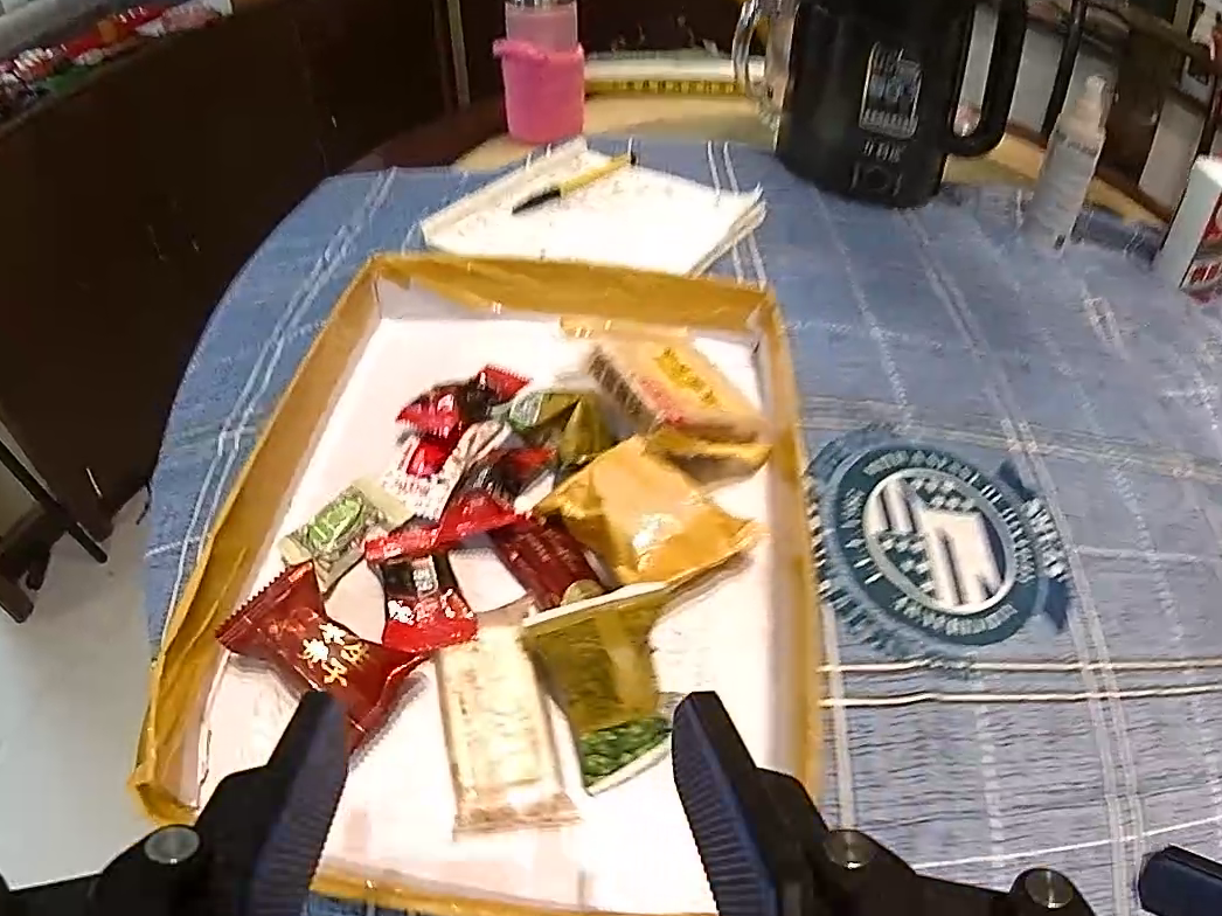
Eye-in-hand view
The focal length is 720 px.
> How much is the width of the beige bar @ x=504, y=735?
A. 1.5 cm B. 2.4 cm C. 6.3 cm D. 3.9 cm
D.
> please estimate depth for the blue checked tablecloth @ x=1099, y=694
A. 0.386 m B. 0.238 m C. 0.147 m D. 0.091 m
B.
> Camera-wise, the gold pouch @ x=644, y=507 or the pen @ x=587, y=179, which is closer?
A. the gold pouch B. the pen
A.
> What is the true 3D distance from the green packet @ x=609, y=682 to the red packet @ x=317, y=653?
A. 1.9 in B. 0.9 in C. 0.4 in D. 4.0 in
D.
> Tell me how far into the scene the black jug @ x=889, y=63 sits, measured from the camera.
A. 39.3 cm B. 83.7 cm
A.
